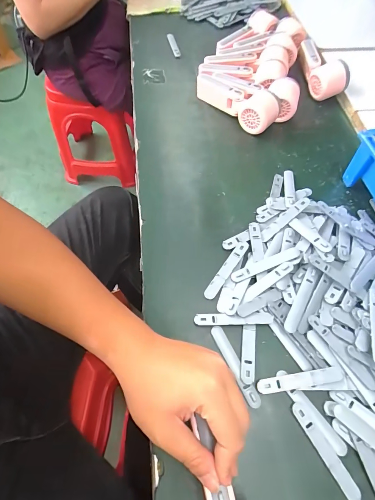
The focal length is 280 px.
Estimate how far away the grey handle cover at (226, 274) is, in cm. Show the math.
Edges: (245, 242), (206, 299)
True span: about 9.2 cm
Span in pixels = sqrt((245 - 206)^2 + (299 - 242)^2) = 69 px
Distance from the camera = focal length * true span / span in pixels = 280 * 9.2 / 69 = 37.3 cm
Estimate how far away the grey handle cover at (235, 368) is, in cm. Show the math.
Edges: (213, 327), (258, 408)
True span: about 10.6 cm
Span in pixels = sqrt((258 - 213)^2 + (408 - 327)^2) = 93 px
Distance from the camera = focal length * true span / span in pixels = 280 * 10.6 / 93 = 31.9 cm
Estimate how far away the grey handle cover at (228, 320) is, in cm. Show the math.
Edges: (193, 320), (273, 318)
True span: about 9.8 cm
Span in pixels = sqrt((273 - 193)^2 + (320 - 318)^2) = 80 px
Distance from the camera = focal length * true span / span in pixels = 280 * 9.8 / 80 = 34.3 cm
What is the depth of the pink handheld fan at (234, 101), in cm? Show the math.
Edges: (196, 94), (277, 117)
True span: about 15.7 cm
Span in pixels = sqrt((277 - 196)^2 + (117 - 94)^2) = 84 px
Distance from the camera = focal length * true span / span in pixels = 280 * 15.7 / 84 = 52.3 cm
